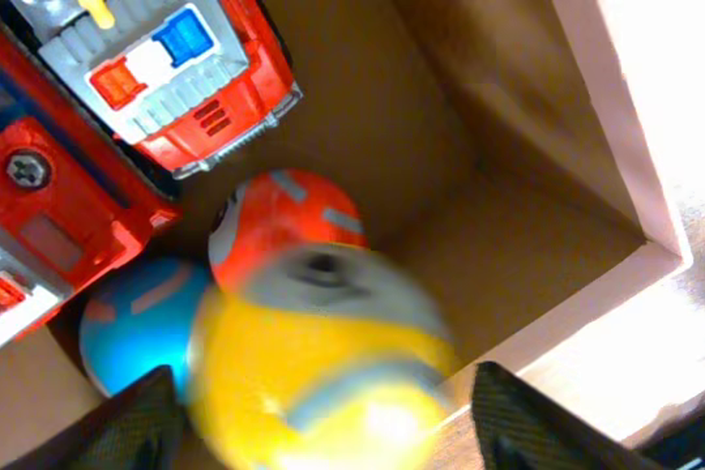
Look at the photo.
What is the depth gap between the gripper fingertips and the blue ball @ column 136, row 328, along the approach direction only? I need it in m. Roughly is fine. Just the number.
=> 0.04
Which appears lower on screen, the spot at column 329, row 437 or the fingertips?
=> the spot at column 329, row 437
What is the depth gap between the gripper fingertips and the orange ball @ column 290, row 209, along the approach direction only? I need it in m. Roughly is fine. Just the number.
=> 0.06
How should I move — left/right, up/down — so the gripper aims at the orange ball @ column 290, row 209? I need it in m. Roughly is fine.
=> 0.01 to the left, 0.02 up
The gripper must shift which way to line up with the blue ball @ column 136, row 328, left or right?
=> left
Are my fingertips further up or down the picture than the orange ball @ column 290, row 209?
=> down
